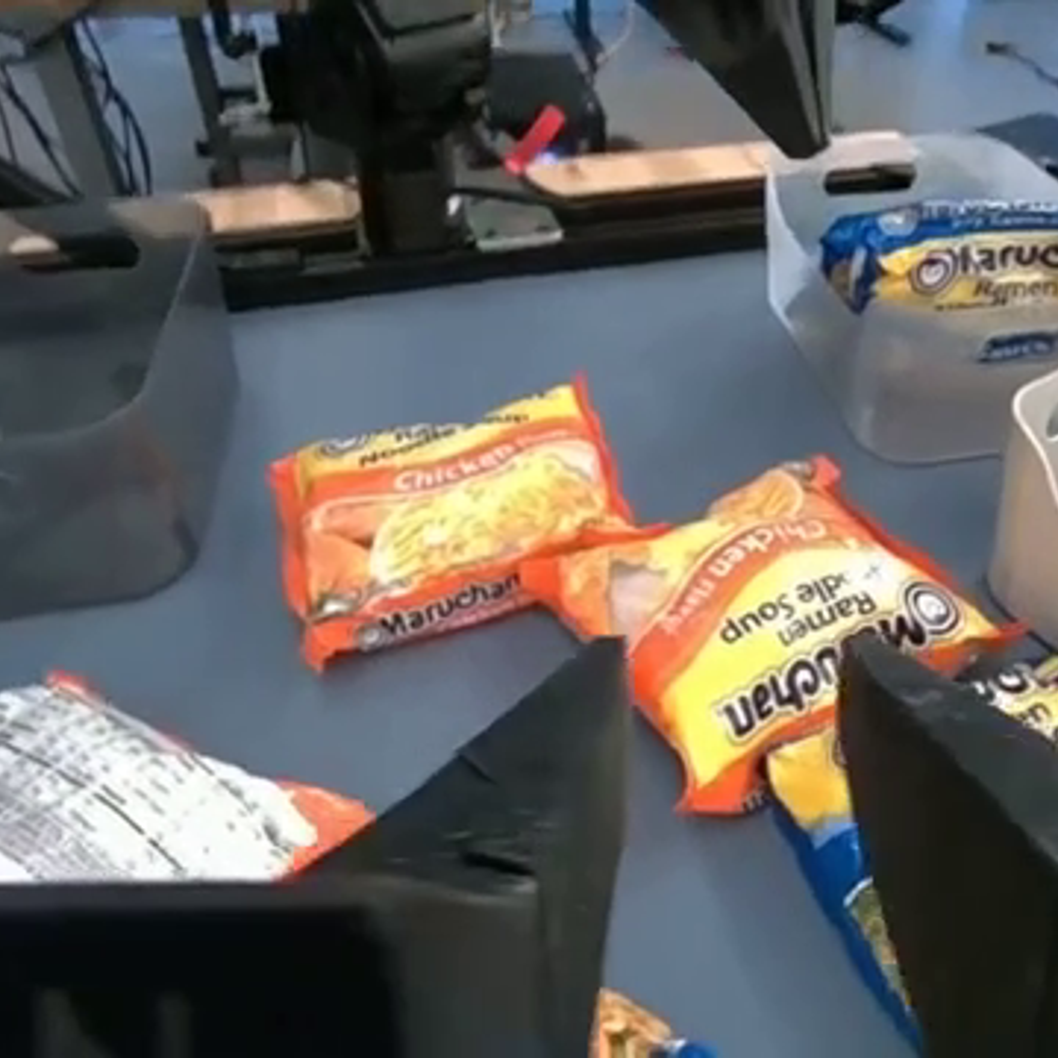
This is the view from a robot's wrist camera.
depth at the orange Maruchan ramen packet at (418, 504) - 13in
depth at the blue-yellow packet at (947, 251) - 15in
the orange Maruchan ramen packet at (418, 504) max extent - 5in
